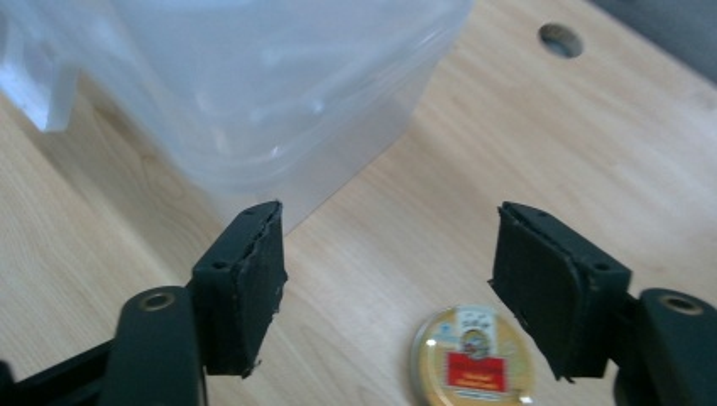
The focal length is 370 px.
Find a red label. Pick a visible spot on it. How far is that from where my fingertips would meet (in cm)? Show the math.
Where the fingertips would meet: at (386, 224), depth ≈ 11.2 cm
Red label: at (474, 374), depth ≈ 20.6 cm
Ahead = object depth − fingertip depth = 20.6 − 11.2 = 9.4 cm
Right of the fingertips ≈ 5.7 cm
Down from the fingertips ≈ 9.0 cm
Straight-line distance = √(ahead² + right² + down²) = √(9.4² + 5.7² + 9.0²) = 14.2 cm
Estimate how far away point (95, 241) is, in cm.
23.3
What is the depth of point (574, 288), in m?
0.071
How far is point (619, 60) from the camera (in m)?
0.381
